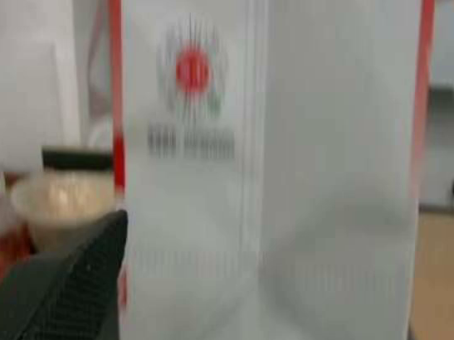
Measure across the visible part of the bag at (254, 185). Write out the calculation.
Real span: about 17.8 cm
Endpoints: (125, 185), (416, 185)
Span in pixels = 416 - 125 = 291 px
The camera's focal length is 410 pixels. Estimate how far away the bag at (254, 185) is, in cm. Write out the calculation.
Distance = focal length * real span / span in pixels = 410 * 17.8 / 291 = 25.1 cm
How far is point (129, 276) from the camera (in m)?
0.269
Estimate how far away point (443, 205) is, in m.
2.809
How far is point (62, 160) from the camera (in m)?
0.737
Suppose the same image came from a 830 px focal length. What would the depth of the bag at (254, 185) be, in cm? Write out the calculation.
Distance = focal length * real span / span in pixels = 830 * 17.8 / 291 = 50.8 cm
